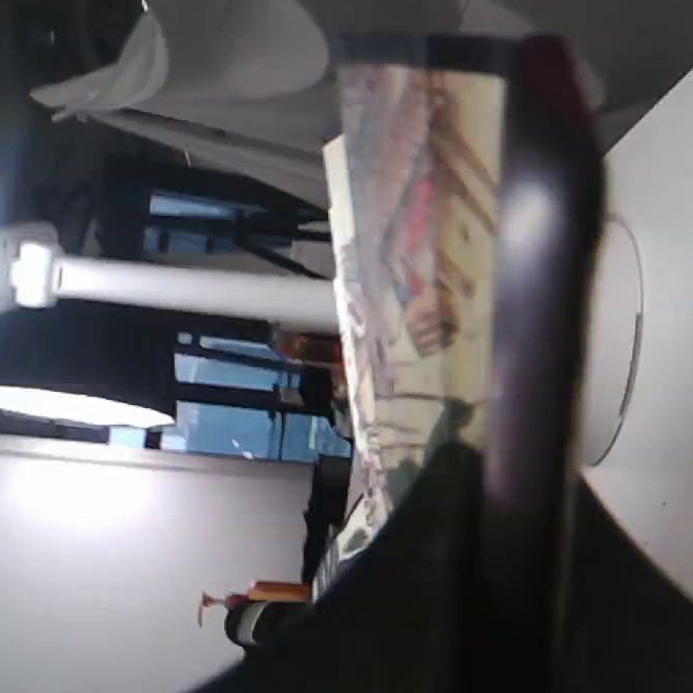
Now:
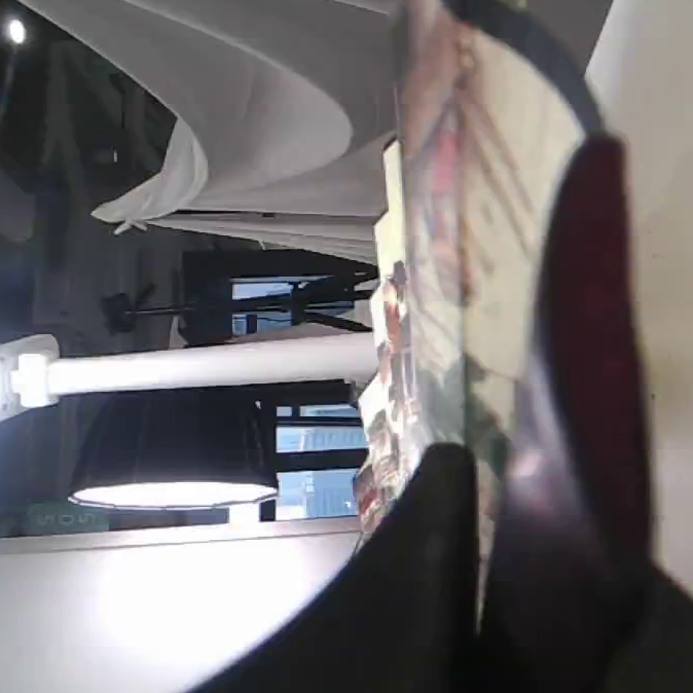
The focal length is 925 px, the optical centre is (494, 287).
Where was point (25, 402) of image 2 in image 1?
[20, 299]
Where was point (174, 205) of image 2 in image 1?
[122, 102]
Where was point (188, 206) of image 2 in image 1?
[137, 106]
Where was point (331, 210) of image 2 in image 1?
[283, 139]
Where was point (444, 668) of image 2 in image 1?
on the gripper
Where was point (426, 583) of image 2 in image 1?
on the gripper
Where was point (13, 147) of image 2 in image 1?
out of view
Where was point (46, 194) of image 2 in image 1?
out of view
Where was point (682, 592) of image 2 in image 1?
on the gripper
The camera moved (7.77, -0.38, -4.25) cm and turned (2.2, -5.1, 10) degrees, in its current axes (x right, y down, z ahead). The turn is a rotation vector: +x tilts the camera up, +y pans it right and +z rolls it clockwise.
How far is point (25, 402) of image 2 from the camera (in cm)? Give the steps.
Match in image 1: (20, 299)
Lens distortion: small
Without the rotation = (20, 299) rotated by (-2.2, 5.1, -10) degrees = (130, 405)
Parallax in x = 130 − 25 = 105 px
Pixels from centre = 130 − 494 = -364 px
Depth = (focal length × move right − pixels from centre × move ahead) ÷ parallax = (925 × 7.77 − (-364) × (-4.25)) ÷ 105 = (7187.25 − 1547) ÷ 105 = 5640.25 ÷ 105 = 53.7 cm
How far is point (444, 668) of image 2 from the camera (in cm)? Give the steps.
Match in image 1: it moves with the camera, so can't triangulate
Estimated depth ≈ 6.8 cm
